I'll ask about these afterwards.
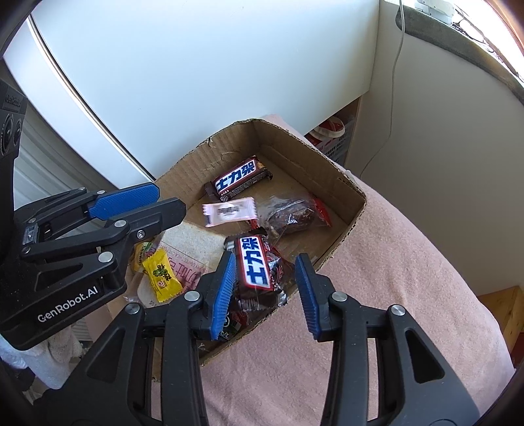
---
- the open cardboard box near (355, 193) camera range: 16.1 cm.
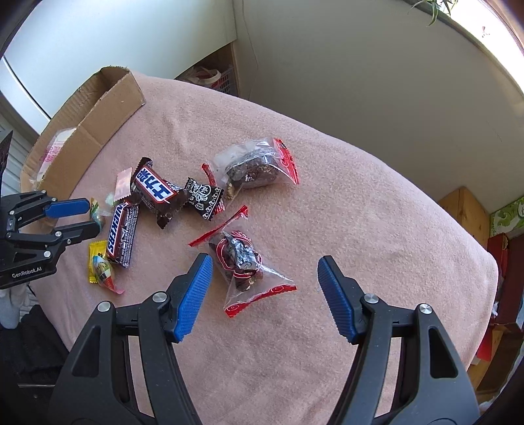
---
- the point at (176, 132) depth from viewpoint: 21.5 cm.
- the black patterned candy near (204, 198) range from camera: 16.9 cm.
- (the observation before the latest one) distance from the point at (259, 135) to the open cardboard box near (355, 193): 13.8 cm.
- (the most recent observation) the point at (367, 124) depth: 59.5 cm.
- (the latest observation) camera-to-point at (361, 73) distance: 44.6 cm.
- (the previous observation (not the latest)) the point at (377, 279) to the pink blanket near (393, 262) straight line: 2.6 cm.
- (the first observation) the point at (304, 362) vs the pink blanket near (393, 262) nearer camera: The point at (304, 362).
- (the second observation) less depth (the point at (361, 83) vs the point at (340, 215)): The point at (340, 215).
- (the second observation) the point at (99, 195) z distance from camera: 19.3 cm.
